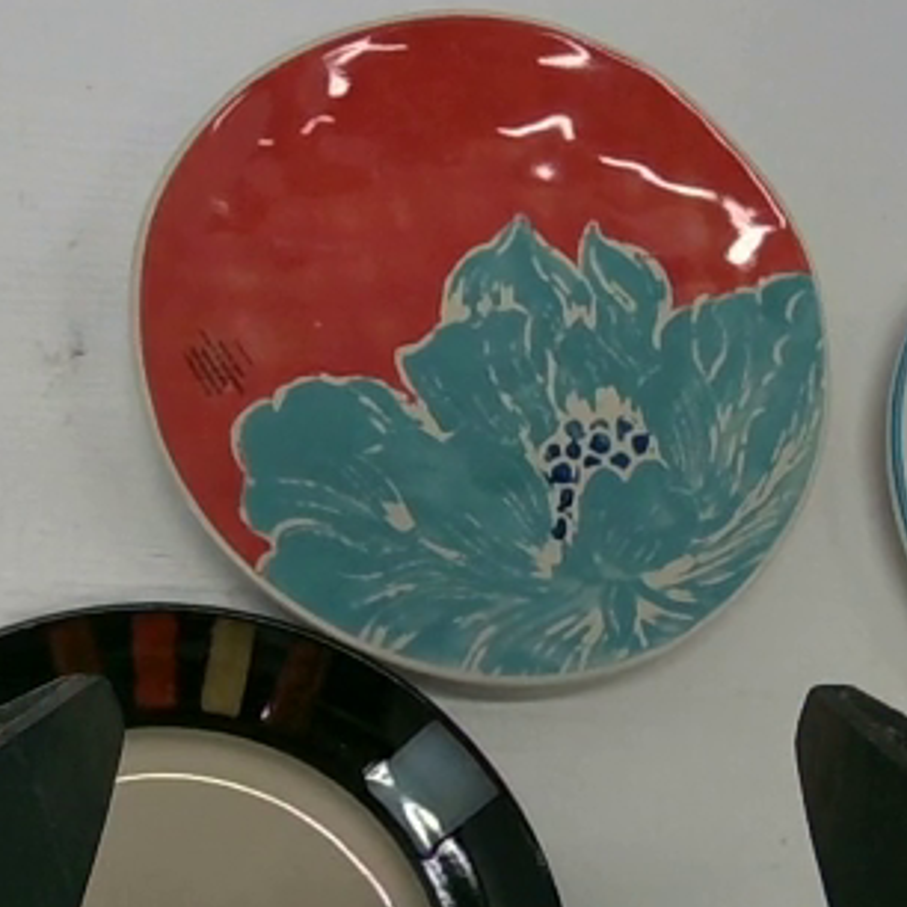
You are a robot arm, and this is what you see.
Question: Width across the floral plate at pixel <454, 348>, please. Report lengths in millimetres.
Answer: 211 millimeters.

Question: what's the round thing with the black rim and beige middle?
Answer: a plate

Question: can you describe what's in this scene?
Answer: a red plate with a big teal flower on it lies on a whitish surface, with part of a black-rimmed, beige-centered plate below it. the edge of another pale, blue-rimmed item shows at the right. two dark gripper fingers poke in at the bottom corners.

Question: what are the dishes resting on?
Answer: a whitish flat surface

Question: From this vantage point, how far off is the floral plate at pixel <454, 348>? Report lengths in millimetres.
Answer: 361 millimeters.

